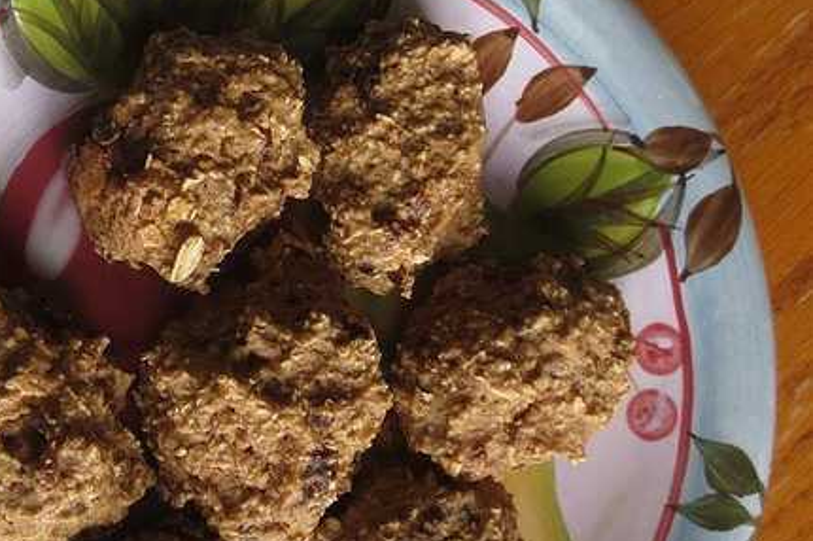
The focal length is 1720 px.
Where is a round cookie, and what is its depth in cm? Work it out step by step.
Pixel: (263, 401)
Edges: (225, 538), (301, 250)
Apparent span = √((301 - 225)² + (538 - 250)²) = 298 px
Physical span ≈ 6.1 cm
Distance = focal length × physical span / apparent span = 1720 × 6.1 / 298 = 35.2 cm
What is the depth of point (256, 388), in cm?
34.7
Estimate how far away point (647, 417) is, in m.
0.390
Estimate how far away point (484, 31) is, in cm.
37.5
